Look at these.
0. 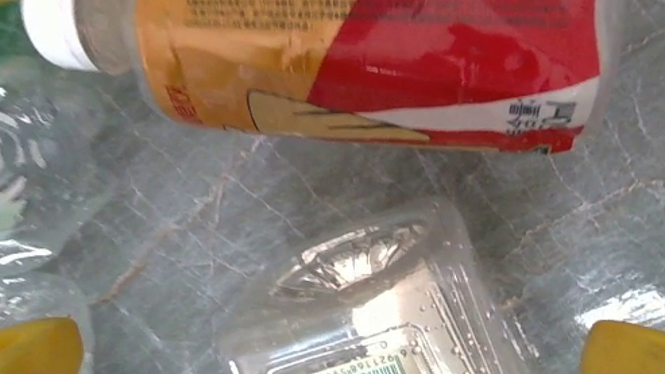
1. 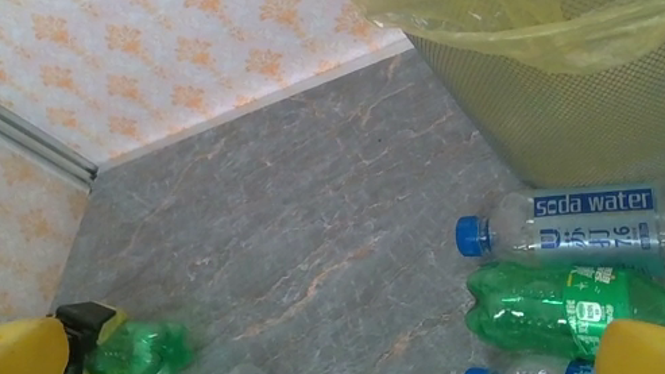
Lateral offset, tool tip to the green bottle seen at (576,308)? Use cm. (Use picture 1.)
Right 15.1 cm
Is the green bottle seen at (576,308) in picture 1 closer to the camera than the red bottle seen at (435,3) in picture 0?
No
